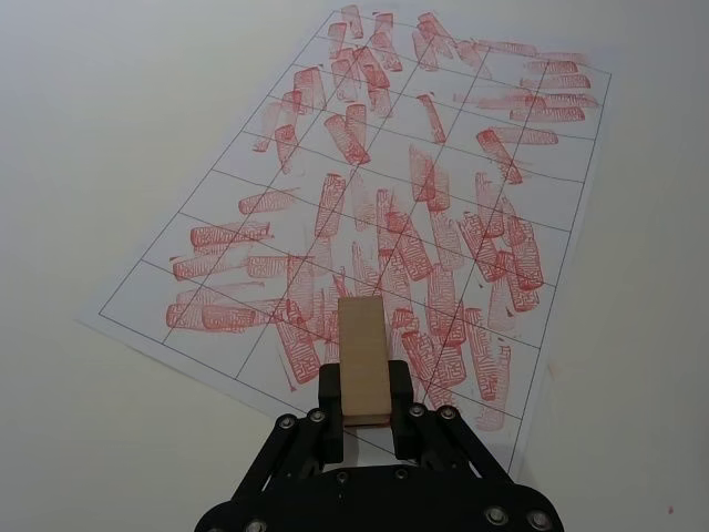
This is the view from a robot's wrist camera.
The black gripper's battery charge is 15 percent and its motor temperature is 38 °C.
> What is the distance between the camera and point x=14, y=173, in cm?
I'd say 23.6 centimetres.
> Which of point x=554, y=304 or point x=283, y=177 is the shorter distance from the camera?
Point x=554, y=304, by the look of it.
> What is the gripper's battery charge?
15 percent
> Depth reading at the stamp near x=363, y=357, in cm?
17.4 centimetres, roughly.
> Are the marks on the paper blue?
No, the marks on the paper are red.
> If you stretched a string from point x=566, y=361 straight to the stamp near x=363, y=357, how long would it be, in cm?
They're about 8.3 centimetres apart.
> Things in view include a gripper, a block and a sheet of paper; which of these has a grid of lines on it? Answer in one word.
Paper
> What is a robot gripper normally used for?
It is normally used for picking up and holding things.
